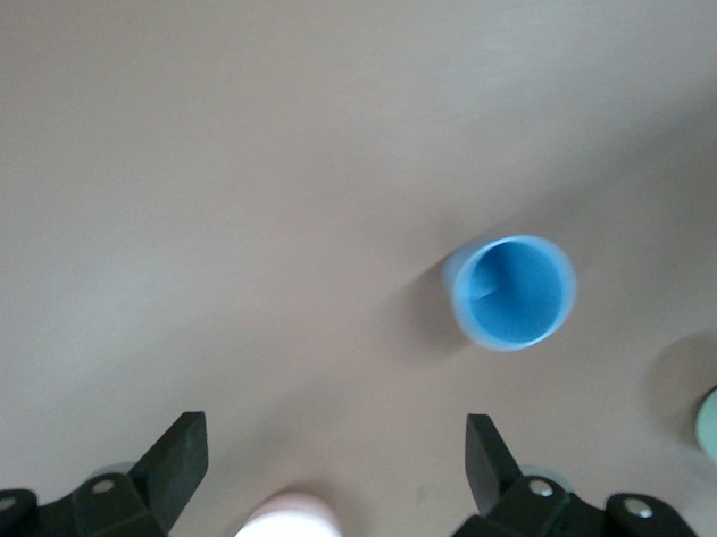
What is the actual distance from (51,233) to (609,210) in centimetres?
52.0

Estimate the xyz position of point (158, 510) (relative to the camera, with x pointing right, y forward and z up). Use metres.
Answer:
(-0.054, 0.118, -0.066)

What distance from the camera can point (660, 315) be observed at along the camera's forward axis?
42.6 cm

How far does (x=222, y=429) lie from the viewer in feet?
1.434

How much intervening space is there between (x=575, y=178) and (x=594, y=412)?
0.775 ft

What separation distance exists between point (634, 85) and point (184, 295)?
45.7 centimetres

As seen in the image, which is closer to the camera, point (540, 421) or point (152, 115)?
point (152, 115)

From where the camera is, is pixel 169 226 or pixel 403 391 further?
pixel 403 391

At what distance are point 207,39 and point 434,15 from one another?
198 mm

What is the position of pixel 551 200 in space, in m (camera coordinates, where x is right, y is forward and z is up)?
(0.180, 0.408, 0.064)

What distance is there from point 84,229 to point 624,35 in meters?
0.518

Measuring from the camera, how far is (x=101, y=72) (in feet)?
1.265

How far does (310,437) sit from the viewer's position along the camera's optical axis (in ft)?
1.443

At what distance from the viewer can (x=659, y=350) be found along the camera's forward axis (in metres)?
0.431

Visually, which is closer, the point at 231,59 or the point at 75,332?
the point at 231,59

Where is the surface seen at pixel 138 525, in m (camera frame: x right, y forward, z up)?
(-0.044, 0.087, -0.052)

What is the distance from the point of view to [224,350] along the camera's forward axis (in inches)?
16.73

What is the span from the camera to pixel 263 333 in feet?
1.388

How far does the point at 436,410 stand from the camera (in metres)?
0.438

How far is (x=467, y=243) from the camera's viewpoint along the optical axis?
1.354ft

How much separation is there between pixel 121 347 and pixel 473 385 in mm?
345
